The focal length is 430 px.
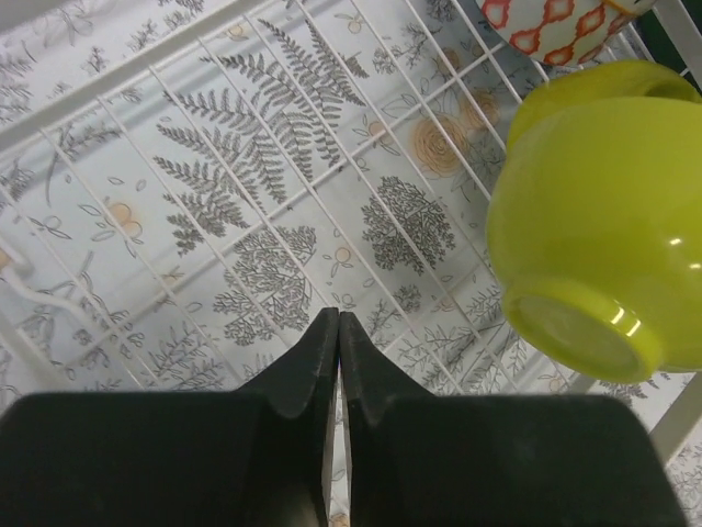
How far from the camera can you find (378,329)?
0.835ft

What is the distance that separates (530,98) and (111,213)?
0.234m

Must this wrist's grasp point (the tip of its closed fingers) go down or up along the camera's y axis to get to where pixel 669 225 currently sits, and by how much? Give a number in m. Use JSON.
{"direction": "up", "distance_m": 0.029}

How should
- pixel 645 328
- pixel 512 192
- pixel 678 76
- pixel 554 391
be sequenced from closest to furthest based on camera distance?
pixel 645 328
pixel 512 192
pixel 678 76
pixel 554 391

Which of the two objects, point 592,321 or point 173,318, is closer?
point 592,321

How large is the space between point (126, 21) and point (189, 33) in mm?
32

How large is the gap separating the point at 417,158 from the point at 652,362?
17.7cm

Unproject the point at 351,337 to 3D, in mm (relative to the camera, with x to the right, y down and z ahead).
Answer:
(2, 18, 113)

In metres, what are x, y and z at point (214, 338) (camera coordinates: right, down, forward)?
(-0.068, 0.038, 0.229)

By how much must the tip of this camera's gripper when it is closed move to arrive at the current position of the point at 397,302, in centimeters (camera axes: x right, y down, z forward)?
(3.5, 0.3, 11.0)

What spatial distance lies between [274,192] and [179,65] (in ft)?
0.285

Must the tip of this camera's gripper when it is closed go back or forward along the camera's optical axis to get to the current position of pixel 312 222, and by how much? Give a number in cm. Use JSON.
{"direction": "forward", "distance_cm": 10.0}

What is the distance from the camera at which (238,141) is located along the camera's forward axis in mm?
241

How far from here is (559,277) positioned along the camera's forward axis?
5.44 inches

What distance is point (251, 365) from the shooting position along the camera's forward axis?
9.18 inches

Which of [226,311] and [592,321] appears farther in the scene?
[226,311]

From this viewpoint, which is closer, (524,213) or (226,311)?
(524,213)

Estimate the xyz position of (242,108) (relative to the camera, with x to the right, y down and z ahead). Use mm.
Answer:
(-57, -91, 244)

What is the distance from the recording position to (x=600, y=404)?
0.034 m

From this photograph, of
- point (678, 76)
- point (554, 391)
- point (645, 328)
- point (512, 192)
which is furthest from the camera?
point (554, 391)

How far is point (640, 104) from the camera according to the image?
128 millimetres

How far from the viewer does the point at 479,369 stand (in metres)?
0.271

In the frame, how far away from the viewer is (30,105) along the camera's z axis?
8.44 inches

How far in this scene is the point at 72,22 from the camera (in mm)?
223

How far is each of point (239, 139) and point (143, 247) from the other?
7.9cm

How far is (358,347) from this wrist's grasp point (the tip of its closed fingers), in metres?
0.044

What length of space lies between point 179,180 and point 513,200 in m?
0.170
